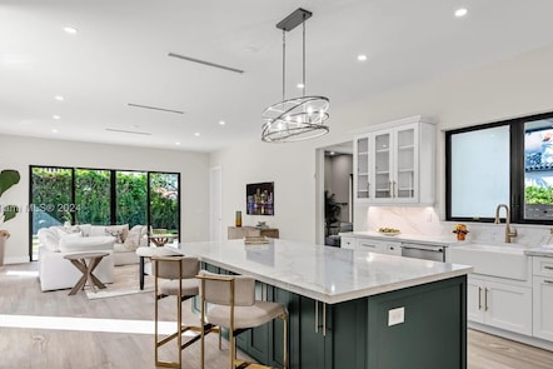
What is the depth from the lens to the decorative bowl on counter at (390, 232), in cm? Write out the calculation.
Edges: (378, 230), (400, 233)
Physical span across the view: about 30.8 cm
Span in pixels = sqrt((400 - 378)^2 + (233 - 230)^2) = 22 px
Focal length: about 380 px
Distance from the camera = focal length * physical span / span in pixels = 380 * 30.8 / 22 = 532.0 cm
